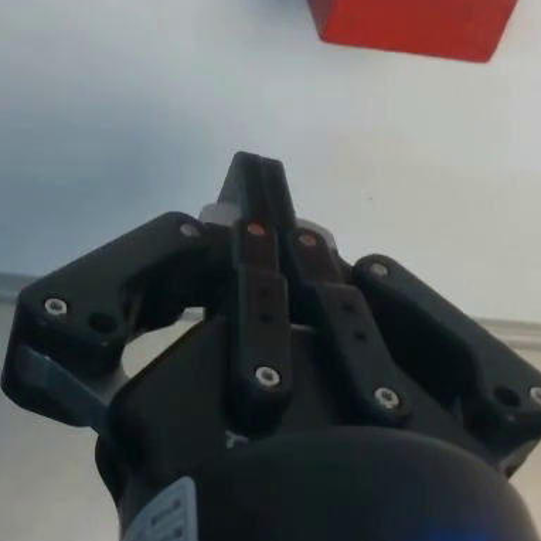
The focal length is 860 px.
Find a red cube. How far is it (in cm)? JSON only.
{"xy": [414, 4], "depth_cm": 23.1}
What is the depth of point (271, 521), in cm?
11.0
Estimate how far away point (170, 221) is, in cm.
19.4
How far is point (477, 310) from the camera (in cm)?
38.4
